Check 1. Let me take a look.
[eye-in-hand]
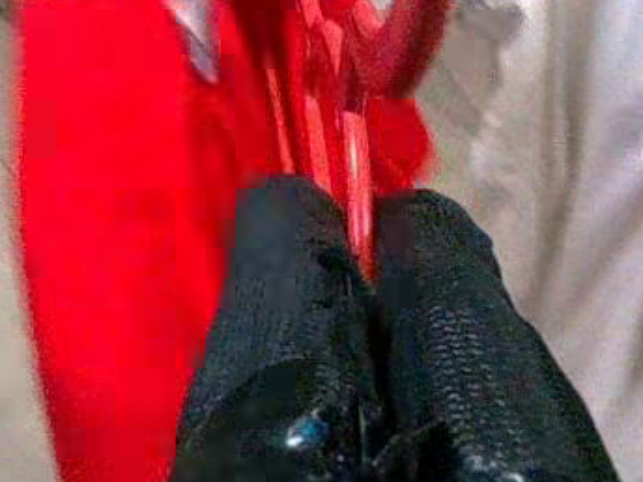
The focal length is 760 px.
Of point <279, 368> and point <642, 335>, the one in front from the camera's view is point <279, 368>.
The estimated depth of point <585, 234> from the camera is 702 mm.
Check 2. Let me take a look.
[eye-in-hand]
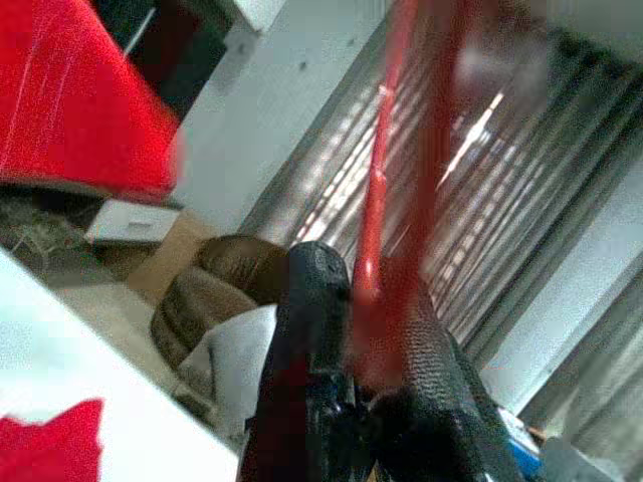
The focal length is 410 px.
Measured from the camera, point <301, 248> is 94 mm away.
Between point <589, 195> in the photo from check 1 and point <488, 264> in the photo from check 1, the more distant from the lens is point <589, 195> in the photo from check 1.
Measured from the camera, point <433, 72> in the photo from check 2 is 79 mm away.
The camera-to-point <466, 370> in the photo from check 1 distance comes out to 64 mm.
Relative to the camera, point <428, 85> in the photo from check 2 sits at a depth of 80 mm.
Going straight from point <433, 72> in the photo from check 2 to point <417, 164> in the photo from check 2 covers 18 mm.
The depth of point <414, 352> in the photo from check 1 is 67 mm.
